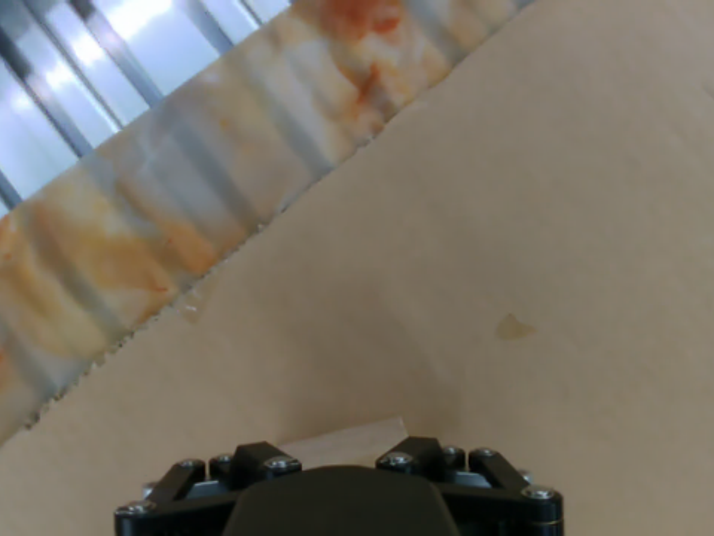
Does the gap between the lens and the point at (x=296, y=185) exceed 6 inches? Yep
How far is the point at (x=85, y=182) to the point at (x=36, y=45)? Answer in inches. 2.7
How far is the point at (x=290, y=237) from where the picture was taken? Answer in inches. 11.8
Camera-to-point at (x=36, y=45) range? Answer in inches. 12.3
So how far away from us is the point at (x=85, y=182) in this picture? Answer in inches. 12.0
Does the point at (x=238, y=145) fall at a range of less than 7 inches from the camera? Nope
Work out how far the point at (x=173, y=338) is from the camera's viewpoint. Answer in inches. 11.6
